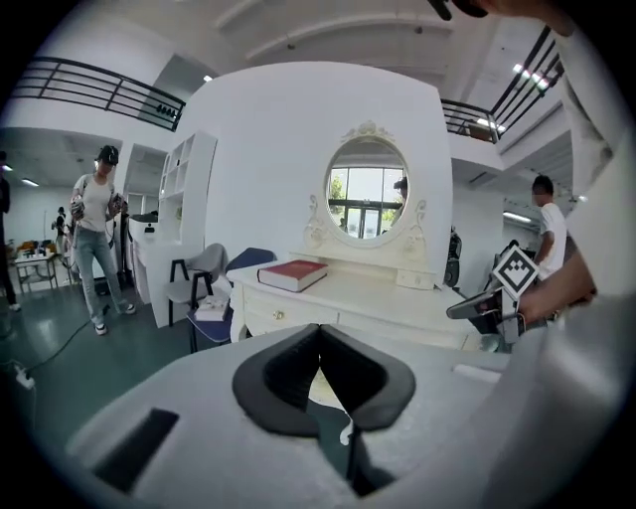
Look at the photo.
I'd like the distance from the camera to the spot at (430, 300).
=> 0.540 m
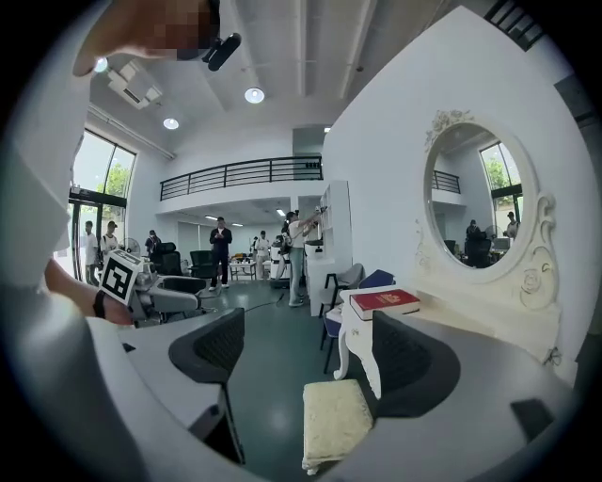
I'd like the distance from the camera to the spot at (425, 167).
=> 0.532 m
